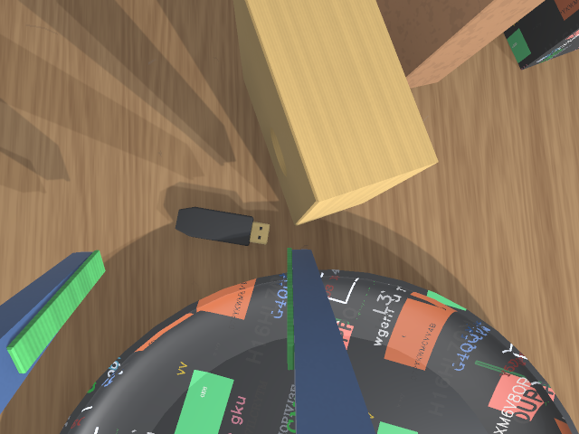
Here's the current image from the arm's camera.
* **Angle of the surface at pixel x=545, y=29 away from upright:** 0 degrees
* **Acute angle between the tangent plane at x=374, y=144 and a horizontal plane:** 0 degrees
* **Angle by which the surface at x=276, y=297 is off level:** 28 degrees
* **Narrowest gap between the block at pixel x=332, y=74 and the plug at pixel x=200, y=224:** 1.0 cm
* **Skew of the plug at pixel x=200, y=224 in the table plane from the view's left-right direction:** 9 degrees
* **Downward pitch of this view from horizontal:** 83 degrees
